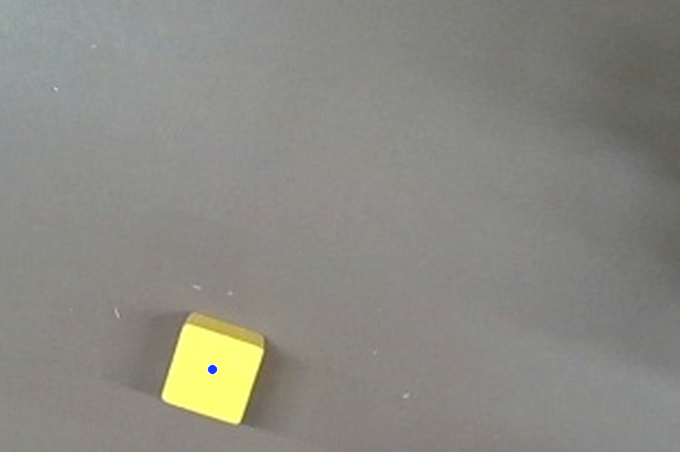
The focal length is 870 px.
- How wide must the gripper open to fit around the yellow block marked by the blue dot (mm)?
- The yellow block marked by the blue dot is roughly 50 mm across.
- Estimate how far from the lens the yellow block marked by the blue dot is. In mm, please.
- The distance from the camera to the yellow block marked by the blue dot is 513 mm.
